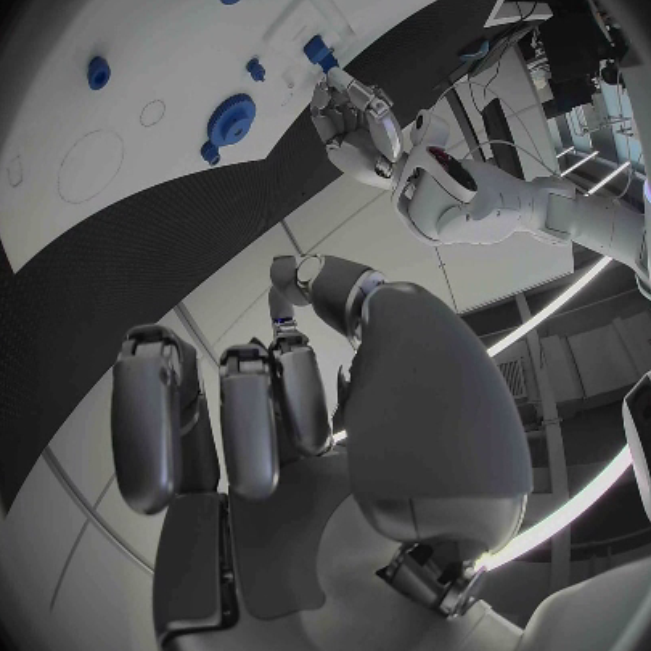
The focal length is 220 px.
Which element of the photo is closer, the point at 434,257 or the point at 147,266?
the point at 147,266

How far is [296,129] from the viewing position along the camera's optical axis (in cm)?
35.6

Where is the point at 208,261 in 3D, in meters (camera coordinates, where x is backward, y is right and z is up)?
(-0.694, -0.417, 0.182)

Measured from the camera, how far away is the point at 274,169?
1.547ft

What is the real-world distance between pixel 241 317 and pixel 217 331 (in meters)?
0.236

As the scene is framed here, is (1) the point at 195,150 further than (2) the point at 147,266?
No

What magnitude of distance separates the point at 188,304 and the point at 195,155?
122.5 centimetres

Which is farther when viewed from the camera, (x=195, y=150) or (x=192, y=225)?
(x=192, y=225)

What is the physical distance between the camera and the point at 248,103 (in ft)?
0.615

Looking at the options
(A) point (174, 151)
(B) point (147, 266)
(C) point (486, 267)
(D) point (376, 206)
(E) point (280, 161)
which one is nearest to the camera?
(A) point (174, 151)

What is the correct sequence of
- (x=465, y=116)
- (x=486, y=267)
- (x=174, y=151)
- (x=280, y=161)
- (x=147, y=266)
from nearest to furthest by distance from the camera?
(x=174, y=151) < (x=147, y=266) < (x=280, y=161) < (x=465, y=116) < (x=486, y=267)

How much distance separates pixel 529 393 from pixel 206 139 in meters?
3.002

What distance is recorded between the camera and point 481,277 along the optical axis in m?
1.194

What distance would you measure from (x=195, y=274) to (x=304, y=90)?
2.051 feet

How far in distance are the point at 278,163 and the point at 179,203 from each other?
0.852 feet

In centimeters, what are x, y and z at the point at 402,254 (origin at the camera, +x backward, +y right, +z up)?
(-146.6, 55.3, 41.2)

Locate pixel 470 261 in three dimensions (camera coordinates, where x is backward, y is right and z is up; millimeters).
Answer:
(-1195, 941, 343)

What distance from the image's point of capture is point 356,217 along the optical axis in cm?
151.6

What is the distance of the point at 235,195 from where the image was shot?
0.434 metres

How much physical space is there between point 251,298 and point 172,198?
4.483 feet

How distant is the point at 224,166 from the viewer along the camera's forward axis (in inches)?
11.67

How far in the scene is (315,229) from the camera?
1651mm

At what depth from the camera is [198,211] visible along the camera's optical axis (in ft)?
1.164
